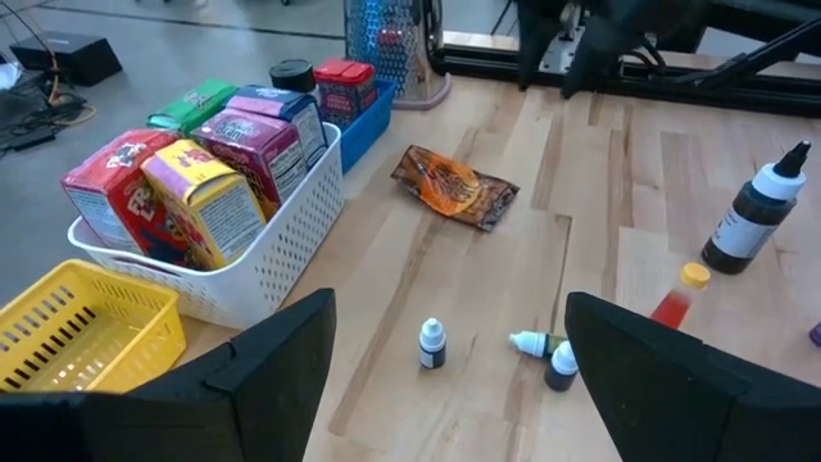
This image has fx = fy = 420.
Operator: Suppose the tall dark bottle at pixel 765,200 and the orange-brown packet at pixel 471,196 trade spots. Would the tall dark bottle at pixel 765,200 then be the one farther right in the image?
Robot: no
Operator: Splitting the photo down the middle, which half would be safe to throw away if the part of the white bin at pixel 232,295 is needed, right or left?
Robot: right
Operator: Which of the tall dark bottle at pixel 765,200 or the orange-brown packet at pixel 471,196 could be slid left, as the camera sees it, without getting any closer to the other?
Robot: the orange-brown packet
